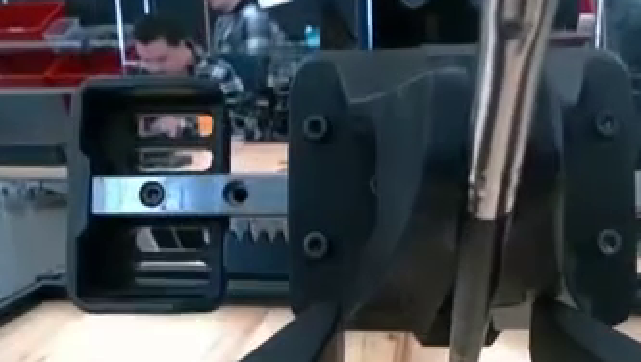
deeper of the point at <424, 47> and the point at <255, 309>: the point at <255, 309>
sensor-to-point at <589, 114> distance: 125 millimeters
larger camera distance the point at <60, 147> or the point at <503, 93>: the point at <60, 147>
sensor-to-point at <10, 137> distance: 2212 millimeters
